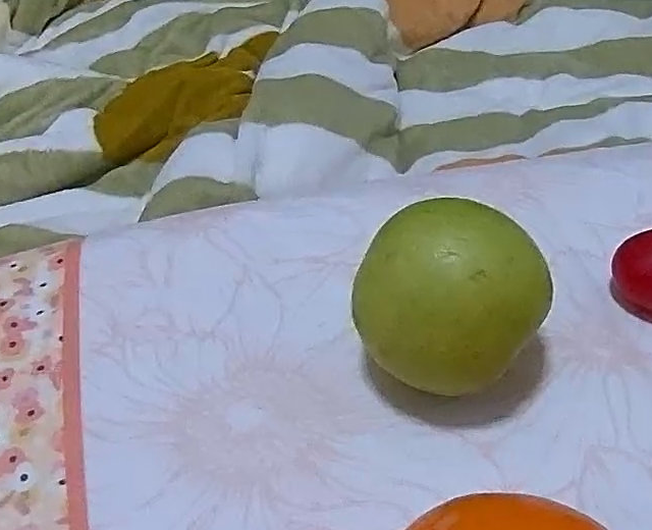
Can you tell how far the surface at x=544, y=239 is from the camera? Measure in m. 0.262 m
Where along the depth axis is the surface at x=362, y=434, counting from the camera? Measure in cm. 20.3 cm
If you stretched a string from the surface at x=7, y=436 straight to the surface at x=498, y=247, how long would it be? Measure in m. 0.149 m
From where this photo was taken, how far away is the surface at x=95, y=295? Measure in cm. 24.9 cm
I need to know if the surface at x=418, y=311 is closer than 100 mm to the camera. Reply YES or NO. NO
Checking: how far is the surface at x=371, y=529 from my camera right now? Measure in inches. 7.1 in
